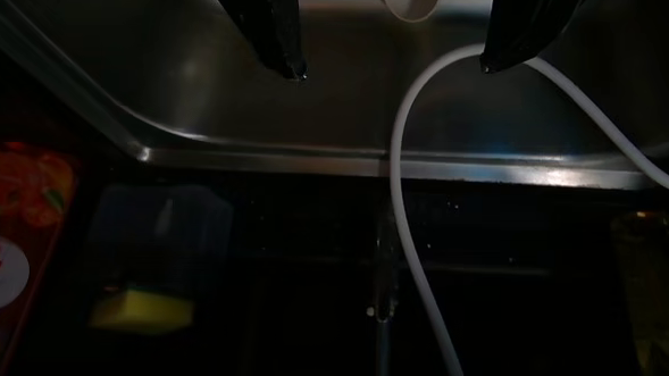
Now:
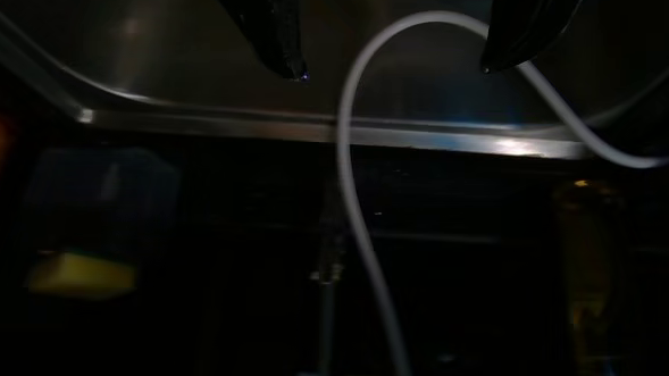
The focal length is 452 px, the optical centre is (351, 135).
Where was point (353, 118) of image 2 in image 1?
[404, 152]
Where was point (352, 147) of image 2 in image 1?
[403, 180]
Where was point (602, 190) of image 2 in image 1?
[663, 221]
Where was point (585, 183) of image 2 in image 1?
[643, 214]
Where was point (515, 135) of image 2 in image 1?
[569, 166]
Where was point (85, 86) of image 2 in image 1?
[146, 127]
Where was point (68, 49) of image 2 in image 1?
[132, 93]
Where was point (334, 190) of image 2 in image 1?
[387, 224]
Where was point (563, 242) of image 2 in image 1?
[625, 276]
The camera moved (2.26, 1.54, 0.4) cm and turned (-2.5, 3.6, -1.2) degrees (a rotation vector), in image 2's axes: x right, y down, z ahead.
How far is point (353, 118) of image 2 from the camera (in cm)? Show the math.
Match in image 1: (404, 152)
Lens distortion: small
With the camera's turn undone = (404, 152) rotated by (2.5, -3.6, 1.2) degrees = (375, 133)
Disparity in x = 375 - 353 = 22 px
Pixels from centre = 375 - 351 = 24 px
Depth = (focal length · move right - pixels from centre · move ahead) / disparity = (452 · 2.26 - 24 · 0.4) / 22 = (1021.52 - 9.6) / 22 = 1011.92 / 22 = 46.0 cm
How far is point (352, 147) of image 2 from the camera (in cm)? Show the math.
Match in image 1: (403, 180)
Lens distortion: small
With the camera's turn undone = (403, 180) rotated by (2.5, -3.6, 1.2) degrees = (374, 161)
Disparity in x = 374 - 352 = 22 px
Pixels from centre = 374 - 351 = 23 px
Depth = (focal length · move right - pixels from centre · move ahead) / disparity = (452 · 2.26 - 23 · 0.4) / 22 = (1021.52 - 9.2) / 22 = 1012.32 / 22 = 46.0 cm
